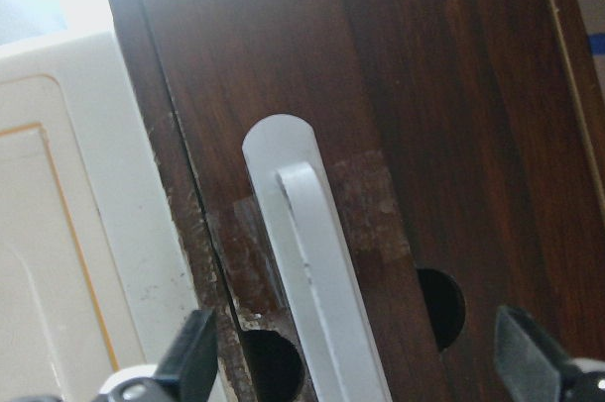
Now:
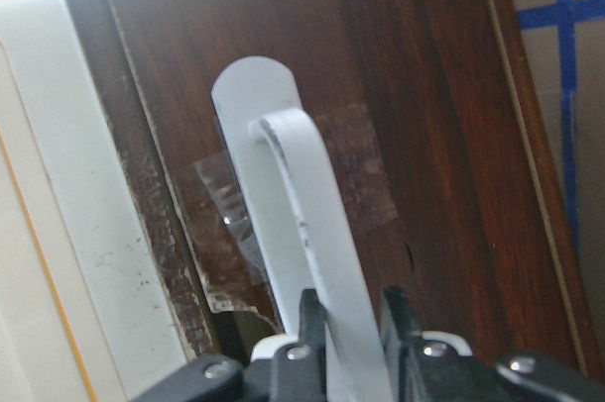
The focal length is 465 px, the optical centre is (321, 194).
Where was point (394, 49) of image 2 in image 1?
[449, 78]
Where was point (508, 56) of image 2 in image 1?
[576, 84]
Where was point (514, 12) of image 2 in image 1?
[584, 36]
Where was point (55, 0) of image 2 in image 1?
[107, 37]
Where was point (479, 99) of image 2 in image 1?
[543, 131]
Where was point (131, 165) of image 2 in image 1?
[176, 201]
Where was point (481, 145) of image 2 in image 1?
[544, 180]
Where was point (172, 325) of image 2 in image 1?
hidden
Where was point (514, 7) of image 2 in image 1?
[585, 31]
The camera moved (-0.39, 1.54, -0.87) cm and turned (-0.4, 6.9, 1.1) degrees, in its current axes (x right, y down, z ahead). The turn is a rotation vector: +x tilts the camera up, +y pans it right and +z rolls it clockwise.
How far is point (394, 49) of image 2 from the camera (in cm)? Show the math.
Match in image 1: (449, 78)
Lens distortion: small
Corrected for the turn = (449, 78) rotated by (0.4, -6.9, -1.1) degrees = (388, 76)
Disparity in y = 76 - 49 = 27 px
Pixels from centre = 76 - 194 = -118 px
Depth = (focal length * move down - pixels from centre * move ahead) / disparity = (465 * 1.54 - (-118) * (-0.87)) / 27 = (716.1 - 102.66) / 27 = 613.44 / 27 = 22.7 cm
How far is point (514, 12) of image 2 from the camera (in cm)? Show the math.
Match in image 1: (584, 36)
Lens distortion: small
Corrected for the turn = (584, 36) rotated by (0.4, -6.9, -1.1) degrees = (512, 37)
Disparity in y = 37 - 12 = 25 px
Pixels from centre = 37 - 194 = -157 px
Depth = (focal length * move down - pixels from centre * move ahead) / disparity = (465 * 1.54 - (-157) * (-0.87)) / 25 = (716.1 - 136.59) / 25 = 579.51 / 25 = 23.2 cm
